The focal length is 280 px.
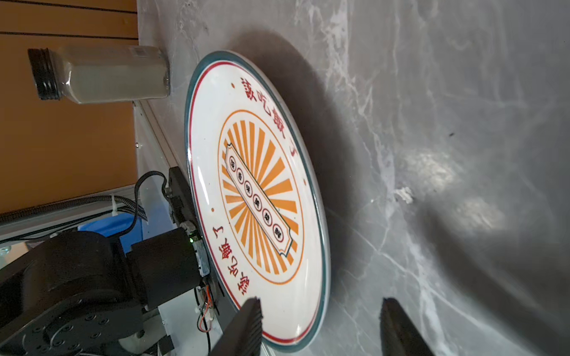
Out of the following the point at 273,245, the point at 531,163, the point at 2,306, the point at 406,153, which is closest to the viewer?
the point at 531,163

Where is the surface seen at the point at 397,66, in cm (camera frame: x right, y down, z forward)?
(4.1, -3.8, 9.6)

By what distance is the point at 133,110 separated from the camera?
1.710ft

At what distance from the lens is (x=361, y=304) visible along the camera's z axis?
0.141 metres

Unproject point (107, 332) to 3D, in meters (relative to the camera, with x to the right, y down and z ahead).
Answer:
(-0.137, 0.112, 0.256)

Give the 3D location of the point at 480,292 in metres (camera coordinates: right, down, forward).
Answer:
(0.065, 0.035, 0.091)

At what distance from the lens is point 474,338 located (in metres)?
0.097

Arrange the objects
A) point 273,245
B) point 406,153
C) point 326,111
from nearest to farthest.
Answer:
point 406,153 → point 326,111 → point 273,245

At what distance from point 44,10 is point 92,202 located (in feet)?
1.113

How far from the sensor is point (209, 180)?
0.839 ft

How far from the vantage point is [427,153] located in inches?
3.70

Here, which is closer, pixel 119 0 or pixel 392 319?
pixel 392 319

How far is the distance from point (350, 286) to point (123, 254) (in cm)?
23.8

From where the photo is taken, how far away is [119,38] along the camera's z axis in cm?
43.2

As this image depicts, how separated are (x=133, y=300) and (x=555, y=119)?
0.991ft

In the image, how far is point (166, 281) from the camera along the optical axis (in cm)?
29.5

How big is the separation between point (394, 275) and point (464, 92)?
0.075 metres

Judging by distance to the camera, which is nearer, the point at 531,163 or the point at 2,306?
the point at 531,163

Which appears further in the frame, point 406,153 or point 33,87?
point 33,87

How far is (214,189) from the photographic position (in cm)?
25.5

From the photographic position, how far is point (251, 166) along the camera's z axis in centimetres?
19.2

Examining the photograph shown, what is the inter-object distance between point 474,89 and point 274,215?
13.0 cm

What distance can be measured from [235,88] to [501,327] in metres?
0.166
